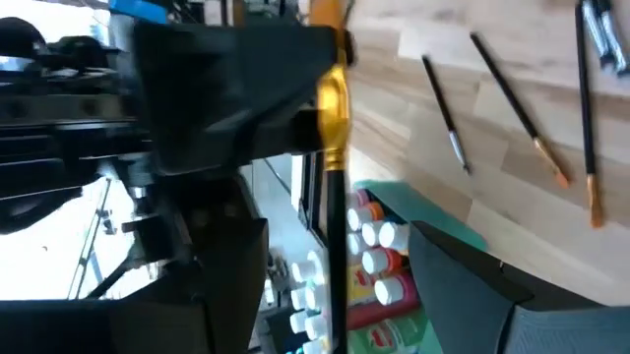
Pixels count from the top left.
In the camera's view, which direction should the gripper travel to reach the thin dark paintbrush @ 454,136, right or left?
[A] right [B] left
[A] right
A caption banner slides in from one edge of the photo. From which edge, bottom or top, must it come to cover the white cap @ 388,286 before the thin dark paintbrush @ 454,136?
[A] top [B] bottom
[B] bottom
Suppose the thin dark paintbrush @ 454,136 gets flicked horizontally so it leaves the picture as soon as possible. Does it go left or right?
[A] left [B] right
[B] right
